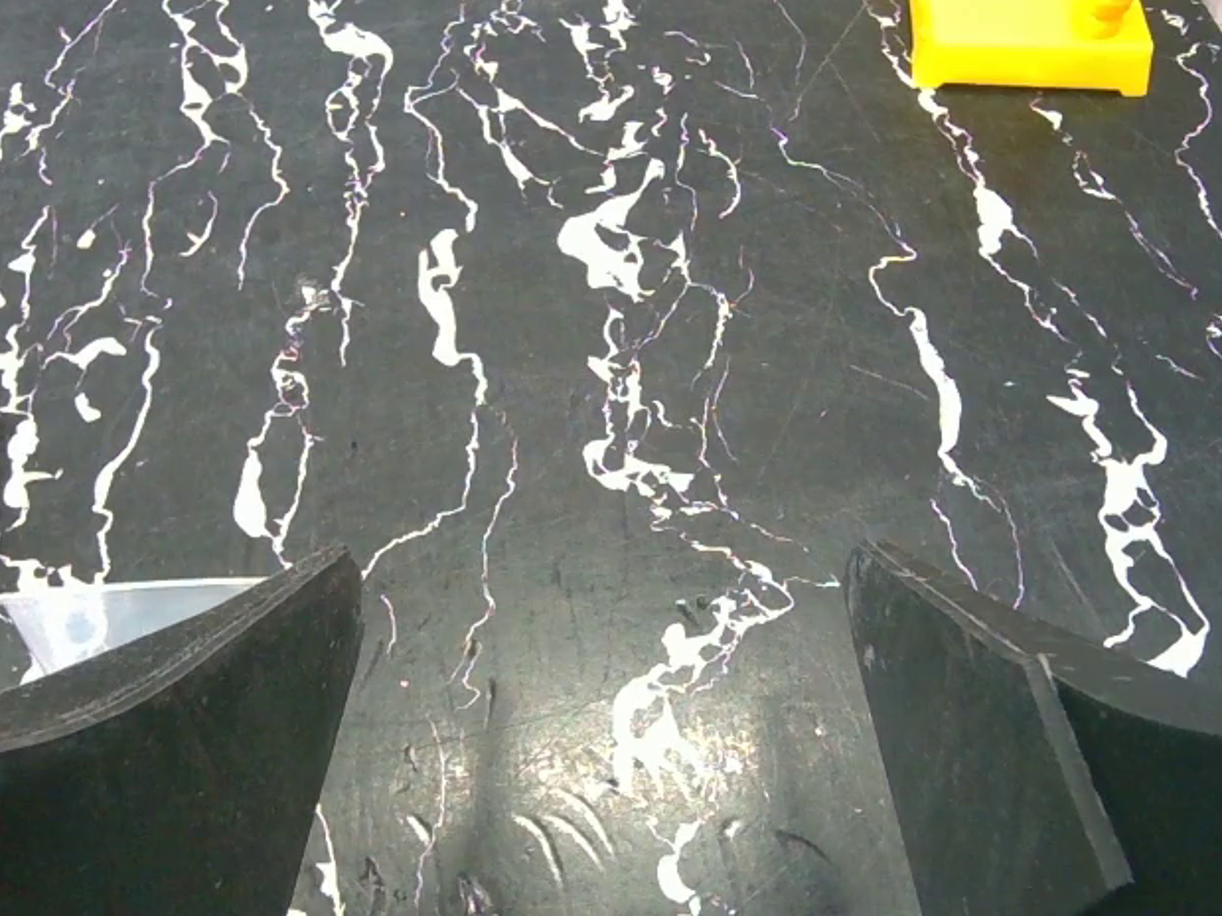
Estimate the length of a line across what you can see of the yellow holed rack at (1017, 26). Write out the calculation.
Real size ~ 7.7 cm
Edges: (915, 32), (1147, 32)
Size in pixels = 1147 - 915 = 232 px
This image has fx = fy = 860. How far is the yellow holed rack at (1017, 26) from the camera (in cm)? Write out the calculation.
Distance from the camera = focal length * real size / size in pixels = 860 * 7.7 / 232 = 28.5 cm
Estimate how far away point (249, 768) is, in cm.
10.3
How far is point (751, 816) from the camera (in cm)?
19.8
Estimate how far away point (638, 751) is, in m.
0.205
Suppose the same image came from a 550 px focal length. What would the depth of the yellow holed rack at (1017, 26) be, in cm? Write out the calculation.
Distance from the camera = focal length * real size / size in pixels = 550 * 7.7 / 232 = 18.3 cm
